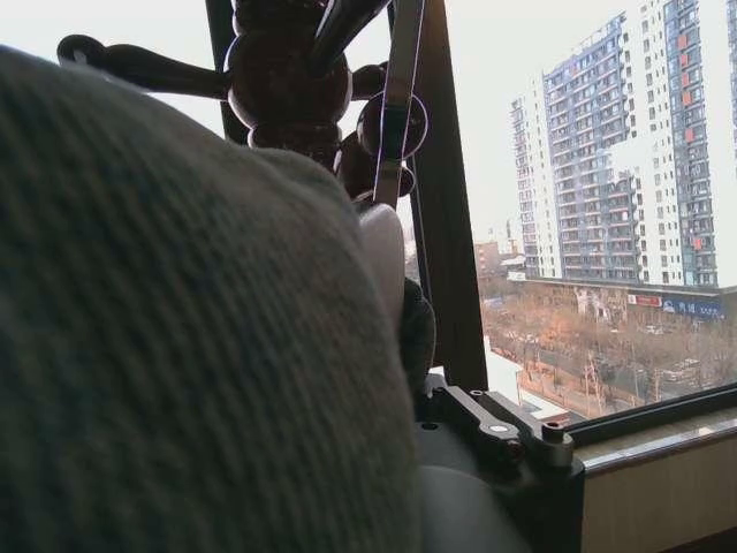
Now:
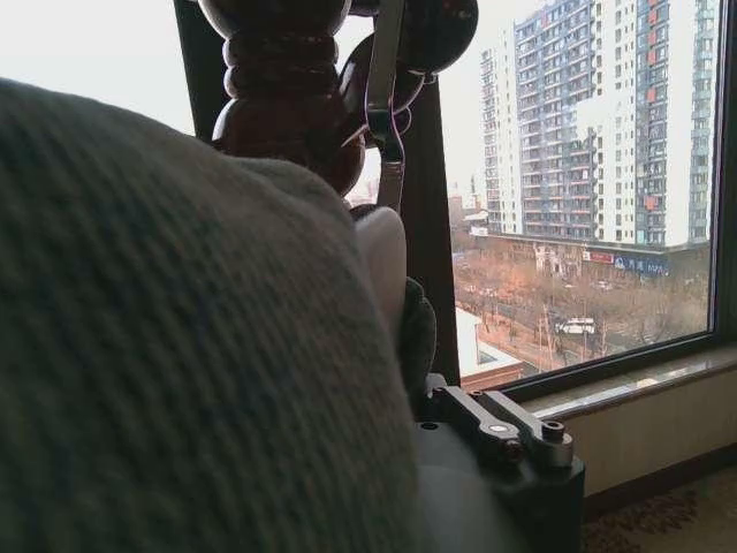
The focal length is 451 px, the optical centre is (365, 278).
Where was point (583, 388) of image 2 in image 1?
[632, 438]
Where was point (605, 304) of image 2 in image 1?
[655, 350]
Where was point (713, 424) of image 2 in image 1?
out of view
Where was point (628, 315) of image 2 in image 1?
[682, 361]
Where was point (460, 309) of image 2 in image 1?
[499, 355]
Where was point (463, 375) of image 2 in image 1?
hidden
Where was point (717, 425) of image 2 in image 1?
out of view
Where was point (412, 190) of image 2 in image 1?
[447, 236]
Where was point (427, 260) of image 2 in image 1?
[464, 305]
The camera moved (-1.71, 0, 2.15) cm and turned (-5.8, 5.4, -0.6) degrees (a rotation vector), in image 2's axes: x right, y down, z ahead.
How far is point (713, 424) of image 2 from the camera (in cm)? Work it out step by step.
Match in image 1: out of view, so can't triangulate
Estimated depth ≈ 148.8 cm
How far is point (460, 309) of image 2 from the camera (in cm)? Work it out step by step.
Match in image 1: (499, 355)
Lens distortion: small
Corrected for the turn = (499, 355) rotated by (5.8, -5.4, 0.6) degrees = (452, 309)
Shift in x = 452 − 460 = -8 px, too small to triangulate
Estimated depth ≈ 136.9 cm
